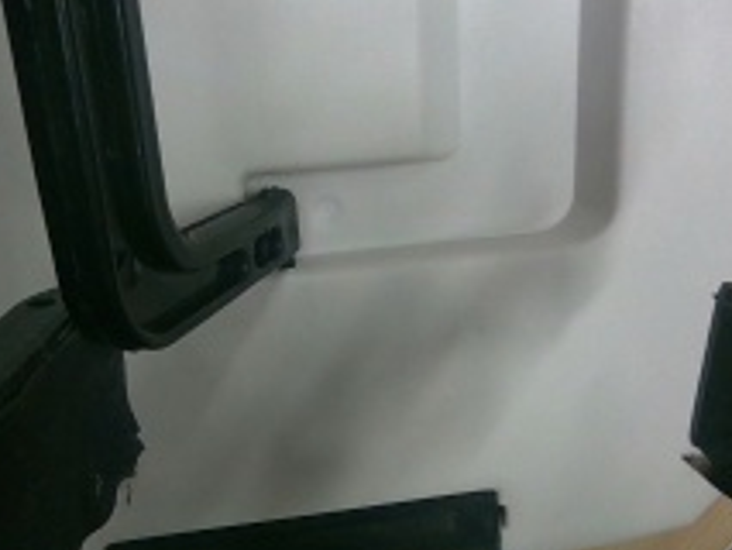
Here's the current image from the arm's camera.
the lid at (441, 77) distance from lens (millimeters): 120
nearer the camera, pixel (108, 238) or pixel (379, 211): pixel (108, 238)
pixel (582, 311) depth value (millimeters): 133
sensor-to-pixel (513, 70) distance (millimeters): 122
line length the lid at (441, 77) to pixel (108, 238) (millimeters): 65
